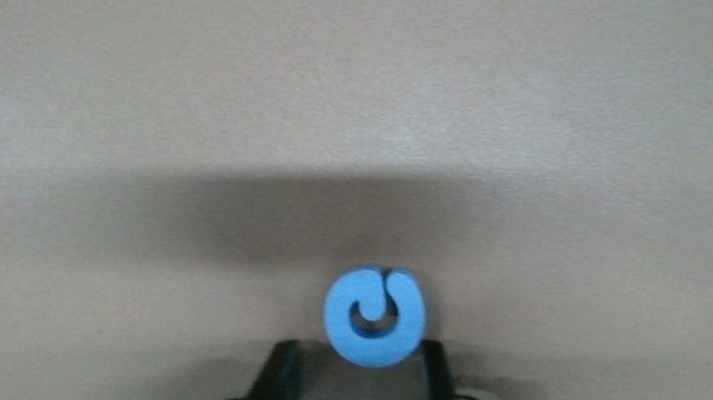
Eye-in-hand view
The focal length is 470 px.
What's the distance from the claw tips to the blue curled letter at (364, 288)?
3.6 centimetres from the fingertips.
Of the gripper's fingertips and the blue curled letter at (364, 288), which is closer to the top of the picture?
The blue curled letter at (364, 288) is nearer the top of the picture than the gripper's fingertips.
